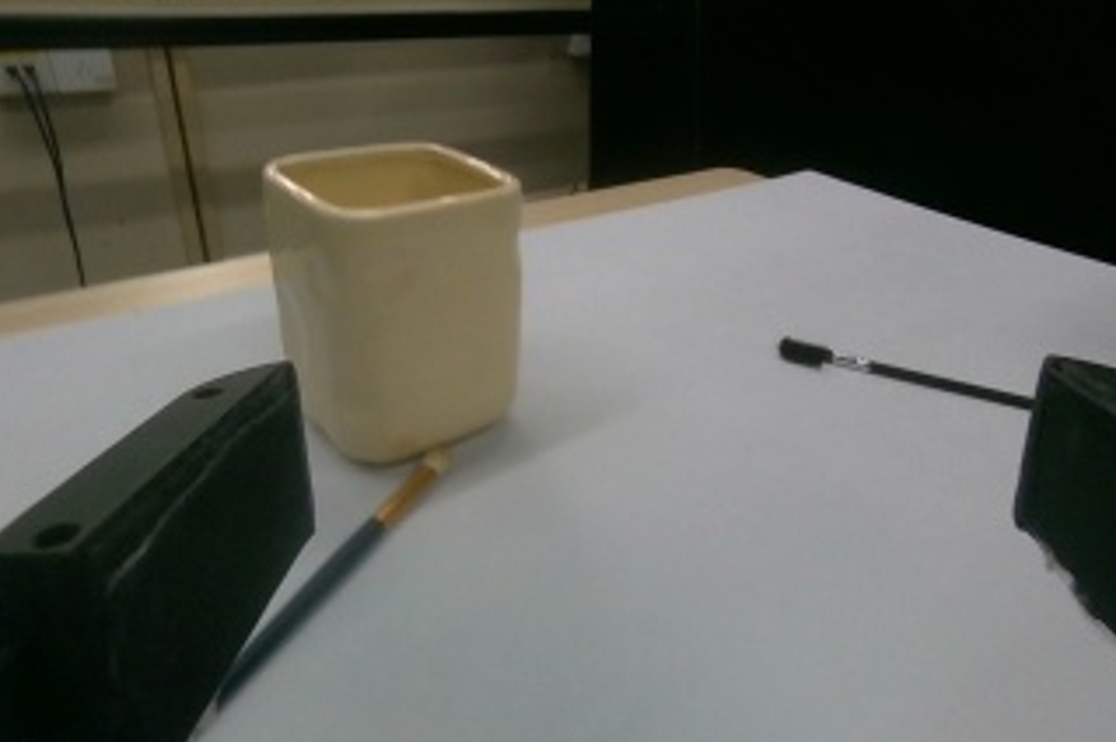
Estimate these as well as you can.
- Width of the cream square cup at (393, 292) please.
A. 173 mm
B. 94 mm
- B
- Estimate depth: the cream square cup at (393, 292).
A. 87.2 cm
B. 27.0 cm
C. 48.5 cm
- B
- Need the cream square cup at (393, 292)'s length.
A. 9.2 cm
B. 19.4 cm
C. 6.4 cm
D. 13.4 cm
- D
